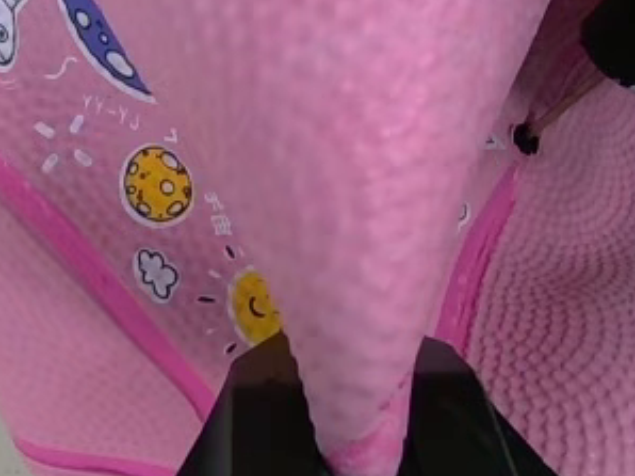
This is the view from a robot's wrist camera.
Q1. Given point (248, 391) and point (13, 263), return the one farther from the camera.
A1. point (13, 263)

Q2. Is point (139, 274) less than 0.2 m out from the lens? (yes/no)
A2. Yes

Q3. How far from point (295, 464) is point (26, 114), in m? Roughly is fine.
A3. 0.08

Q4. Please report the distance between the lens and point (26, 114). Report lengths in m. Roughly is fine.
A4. 0.13

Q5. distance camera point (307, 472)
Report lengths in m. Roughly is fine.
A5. 0.06

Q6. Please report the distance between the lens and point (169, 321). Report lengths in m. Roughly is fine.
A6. 0.13

